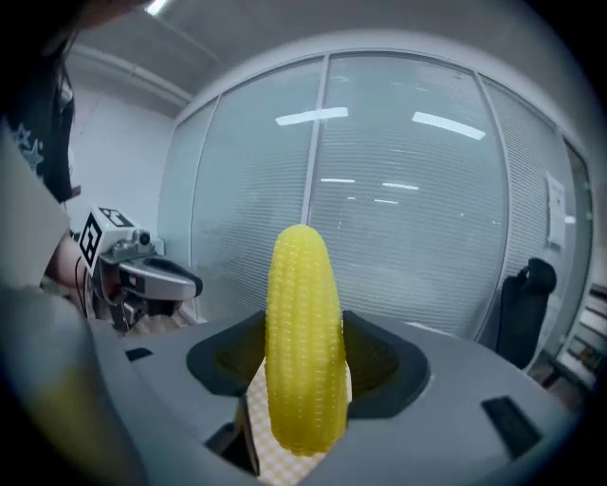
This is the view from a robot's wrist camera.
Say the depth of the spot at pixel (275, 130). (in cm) About 73.7 cm.
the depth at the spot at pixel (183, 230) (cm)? The depth is 111.3 cm.
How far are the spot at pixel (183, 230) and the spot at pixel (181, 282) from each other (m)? Close to 1.405 m.
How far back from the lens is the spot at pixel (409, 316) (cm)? Its depth is about 55.0 cm.
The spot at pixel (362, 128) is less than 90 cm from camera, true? Yes
